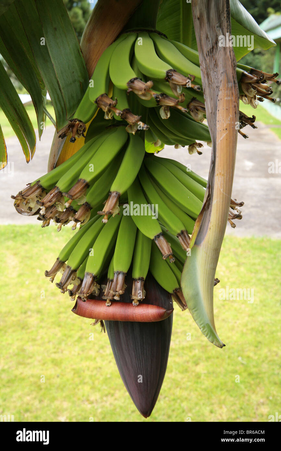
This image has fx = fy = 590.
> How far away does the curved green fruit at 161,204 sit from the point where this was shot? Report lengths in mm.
945 mm
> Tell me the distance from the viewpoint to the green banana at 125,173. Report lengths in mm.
887 mm
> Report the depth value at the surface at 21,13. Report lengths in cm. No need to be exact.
88 cm
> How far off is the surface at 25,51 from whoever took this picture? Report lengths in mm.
926 mm
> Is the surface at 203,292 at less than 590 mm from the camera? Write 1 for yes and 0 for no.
0
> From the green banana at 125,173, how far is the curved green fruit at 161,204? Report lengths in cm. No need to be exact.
9 cm
